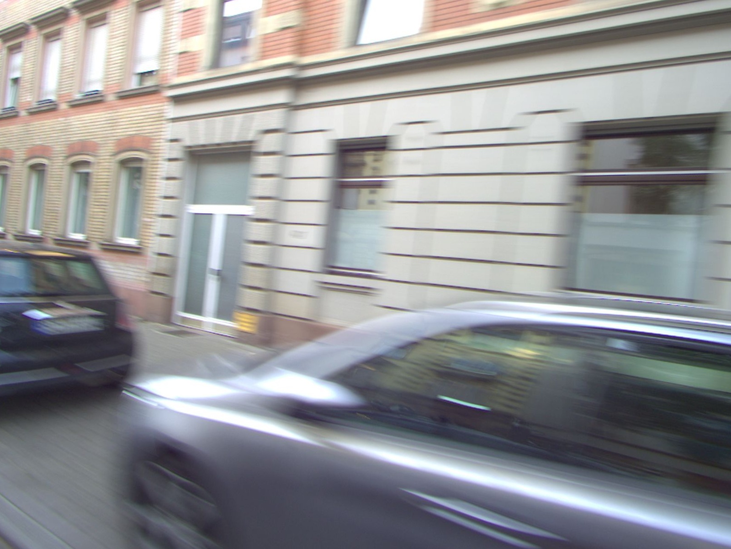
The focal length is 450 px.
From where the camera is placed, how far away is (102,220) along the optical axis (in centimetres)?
1017

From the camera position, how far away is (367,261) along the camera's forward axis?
23.5ft

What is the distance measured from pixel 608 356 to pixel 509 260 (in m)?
4.61

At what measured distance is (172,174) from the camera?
8.83 m

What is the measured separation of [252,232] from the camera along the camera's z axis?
7698 millimetres

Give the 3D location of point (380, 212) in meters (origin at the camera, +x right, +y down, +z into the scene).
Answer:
(0.23, -0.94, 7.15)

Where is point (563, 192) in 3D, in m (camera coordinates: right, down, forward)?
(2.40, -0.95, 5.64)

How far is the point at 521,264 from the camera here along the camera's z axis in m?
5.79

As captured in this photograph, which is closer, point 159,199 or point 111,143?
point 159,199

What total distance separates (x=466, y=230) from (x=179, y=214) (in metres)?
5.71

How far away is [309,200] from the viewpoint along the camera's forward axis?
7.39 metres

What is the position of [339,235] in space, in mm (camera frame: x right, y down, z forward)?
(-433, -613, 7419)

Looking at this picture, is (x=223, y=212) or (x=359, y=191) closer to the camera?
(x=359, y=191)

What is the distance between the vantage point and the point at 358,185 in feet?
23.7

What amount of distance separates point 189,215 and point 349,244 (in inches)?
145

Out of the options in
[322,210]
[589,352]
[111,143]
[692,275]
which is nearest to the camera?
[589,352]

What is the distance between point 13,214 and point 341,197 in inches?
408

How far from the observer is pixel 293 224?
752 cm

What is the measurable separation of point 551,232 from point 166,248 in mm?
6944

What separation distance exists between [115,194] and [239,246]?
4.13 metres

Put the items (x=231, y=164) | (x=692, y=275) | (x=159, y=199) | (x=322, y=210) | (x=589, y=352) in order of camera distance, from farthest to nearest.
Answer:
(x=159, y=199)
(x=231, y=164)
(x=322, y=210)
(x=692, y=275)
(x=589, y=352)

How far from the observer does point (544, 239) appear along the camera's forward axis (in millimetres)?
5689

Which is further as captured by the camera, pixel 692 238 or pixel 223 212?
pixel 223 212
